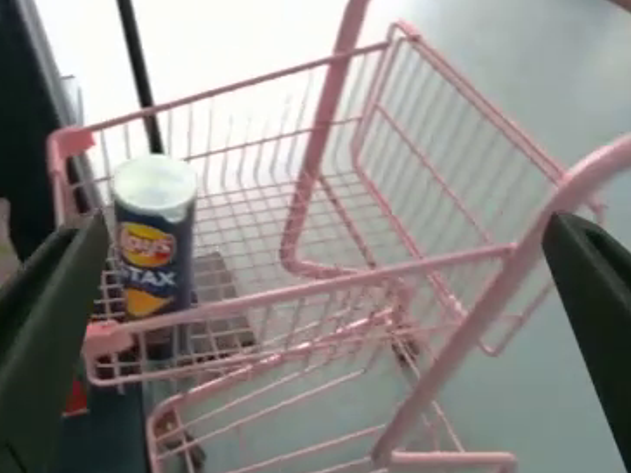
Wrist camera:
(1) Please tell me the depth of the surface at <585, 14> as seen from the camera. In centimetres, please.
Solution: 262.5 cm
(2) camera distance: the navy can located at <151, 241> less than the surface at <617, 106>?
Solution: yes
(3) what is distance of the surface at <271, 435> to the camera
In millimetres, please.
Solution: 1132 mm
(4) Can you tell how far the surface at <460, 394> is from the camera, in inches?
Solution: 49.4 in
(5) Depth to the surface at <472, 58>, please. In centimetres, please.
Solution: 232.0 cm
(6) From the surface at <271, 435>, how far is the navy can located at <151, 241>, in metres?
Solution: 0.798 m
